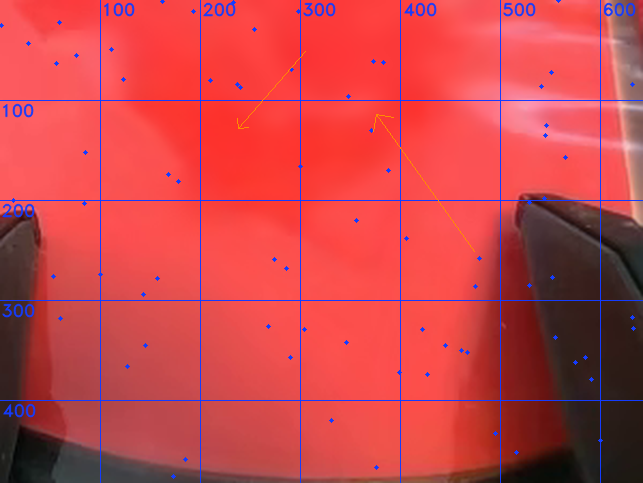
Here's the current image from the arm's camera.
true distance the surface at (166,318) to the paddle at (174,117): 3.4 centimeters.
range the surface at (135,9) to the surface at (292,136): 3.7 centimeters.
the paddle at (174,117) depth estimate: 13.1 centimeters.
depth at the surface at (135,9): 14.1 centimeters.
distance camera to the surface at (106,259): 11.8 centimeters.
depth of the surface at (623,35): 15.0 centimeters.
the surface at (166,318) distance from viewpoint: 11.5 centimeters.
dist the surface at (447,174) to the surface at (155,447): 6.0 centimeters.
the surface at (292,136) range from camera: 13.2 centimeters.
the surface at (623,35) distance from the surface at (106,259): 9.6 centimeters.
